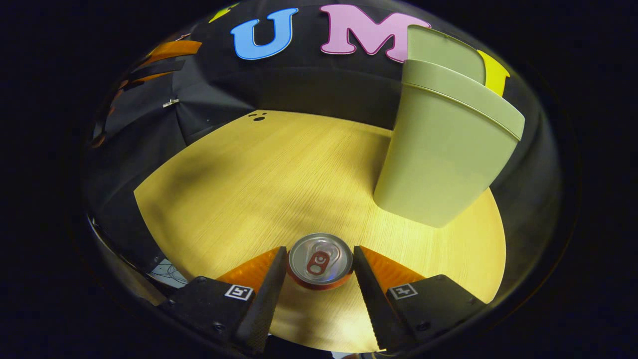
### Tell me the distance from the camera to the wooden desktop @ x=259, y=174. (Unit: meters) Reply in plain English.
About 0.347 m from the camera.

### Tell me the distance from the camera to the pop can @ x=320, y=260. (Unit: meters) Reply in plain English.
About 0.121 m from the camera.

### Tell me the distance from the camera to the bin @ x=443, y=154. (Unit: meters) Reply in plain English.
About 0.159 m from the camera.

